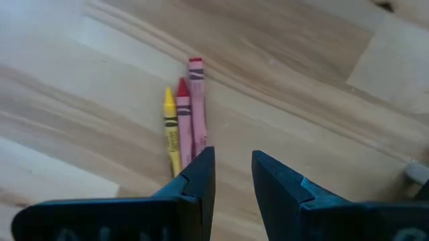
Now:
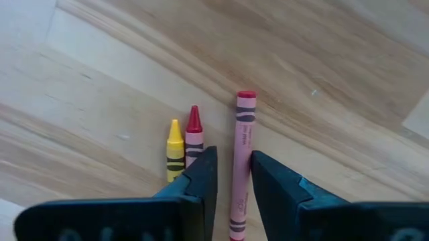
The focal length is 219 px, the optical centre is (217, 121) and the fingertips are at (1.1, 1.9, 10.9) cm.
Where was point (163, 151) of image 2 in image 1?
[160, 112]
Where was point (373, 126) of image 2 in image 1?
[322, 85]
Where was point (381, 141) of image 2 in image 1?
[331, 97]
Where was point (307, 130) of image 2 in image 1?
[268, 91]
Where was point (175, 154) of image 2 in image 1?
[169, 114]
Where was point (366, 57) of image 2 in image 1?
[310, 31]
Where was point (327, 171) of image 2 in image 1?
[289, 124]
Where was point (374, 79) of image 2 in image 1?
[318, 48]
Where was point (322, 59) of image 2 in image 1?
[275, 35]
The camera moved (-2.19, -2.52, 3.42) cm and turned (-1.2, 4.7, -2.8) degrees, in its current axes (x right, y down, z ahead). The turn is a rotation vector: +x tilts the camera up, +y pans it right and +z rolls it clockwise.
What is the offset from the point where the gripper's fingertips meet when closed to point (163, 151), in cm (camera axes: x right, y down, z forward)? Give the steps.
In image 1: (160, 112)
Lens distortion: small
Without the rotation = (160, 112) rotated by (1.2, -4.7, 2.8) degrees = (141, 104)
Disparity in y = 104 - 151 = -47 px
Pixels from centre = 104 - 121 = -17 px
Depth = (focal length × move down - pixels from centre × move ahead) / disparity = (219 × (-2.52) - (-17) × 3.42) / (-47) = (-551.88 - (-58.14)) / (-47) = -493.74 / (-47) = 10.5 cm
Right of the camera = (x - centre x) × depth / focal length = (163 - 217) × 10.5 / 219 = -2.6 cm
Down from the camera = (y - centre y) × depth / focal length = (151 - 121) × 10.5 / 219 = 1.4 cm
From the fingertips = (right, down, depth) - fingertips = (-2.6, 1.4, 10.5) - (1.1, 1.9, 10.9) = (-3.7, -0.5, -0.4) cm
Is that point where the fingertips would close? maybe
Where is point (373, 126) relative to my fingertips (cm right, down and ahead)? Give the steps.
In image 1: (322, 85)
Lens distortion: small
Without the rotation = (322, 85) rotated by (1.2, -4.7, 2.8) degrees = (303, 86)
Disparity in x = 303 - 373 = -70 px
Pixels from centre = 303 - 217 = 86 px
Depth = (focal length × move right - pixels from centre × move ahead) / disparity = (219 × (-2.19) - 86 × 3.42) / (-70) = (-479.61 - 294.12) / (-70) = -773.73 / (-70) = 11.1 cm
Right of the camera = (x - centre x) × depth / focal length = (373 - 217) × 11.1 / 219 = 7.9 cm
Down from the camera = (y - centre y) × depth / focal length = (126 - 121) × 11.1 / 219 = 0.3 cm
From the fingertips = (right, down, depth) - fingertips = (7.9, 0.3, 11.1) - (1.1, 1.9, 10.9) = (6.8, -1.6, 0.2) cm
Is that point where the fingertips would close? no
